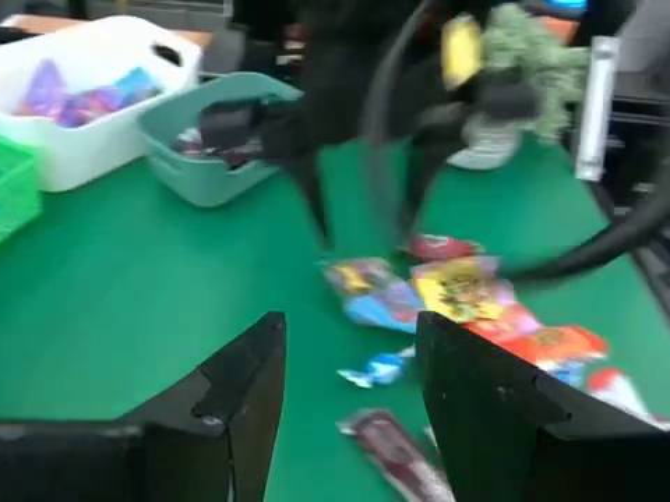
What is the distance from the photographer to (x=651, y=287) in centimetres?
40.3

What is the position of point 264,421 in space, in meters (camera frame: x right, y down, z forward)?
(-0.012, 0.030, 0.077)

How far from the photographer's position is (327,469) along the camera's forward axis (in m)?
0.259

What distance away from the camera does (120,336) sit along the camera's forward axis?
11.66 inches

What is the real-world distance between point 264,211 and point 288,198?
0.029 m

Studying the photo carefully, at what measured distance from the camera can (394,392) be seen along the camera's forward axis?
0.984 feet

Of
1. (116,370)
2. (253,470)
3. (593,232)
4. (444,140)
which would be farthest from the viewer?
(593,232)

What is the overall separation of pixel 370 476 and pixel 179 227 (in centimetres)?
24.2

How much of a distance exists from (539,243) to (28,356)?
41.7 cm

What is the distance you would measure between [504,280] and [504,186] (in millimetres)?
141

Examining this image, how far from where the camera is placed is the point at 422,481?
253mm

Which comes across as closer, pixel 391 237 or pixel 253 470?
pixel 253 470

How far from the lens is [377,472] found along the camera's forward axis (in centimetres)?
26.3

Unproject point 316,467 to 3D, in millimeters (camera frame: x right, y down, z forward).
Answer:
(-11, 126, 259)

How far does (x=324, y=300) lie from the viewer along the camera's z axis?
34.4 centimetres

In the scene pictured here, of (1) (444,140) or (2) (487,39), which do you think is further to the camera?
(2) (487,39)

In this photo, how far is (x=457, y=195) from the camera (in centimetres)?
45.5

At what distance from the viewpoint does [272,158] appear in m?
0.246

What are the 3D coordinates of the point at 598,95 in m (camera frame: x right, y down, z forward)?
(0.280, -0.166, 0.508)

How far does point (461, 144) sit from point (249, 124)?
0.113 meters

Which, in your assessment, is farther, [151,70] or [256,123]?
[151,70]

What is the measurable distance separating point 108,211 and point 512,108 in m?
0.321

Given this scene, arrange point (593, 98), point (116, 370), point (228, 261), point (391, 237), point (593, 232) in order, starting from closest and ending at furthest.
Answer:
point (116, 370), point (228, 261), point (391, 237), point (593, 232), point (593, 98)
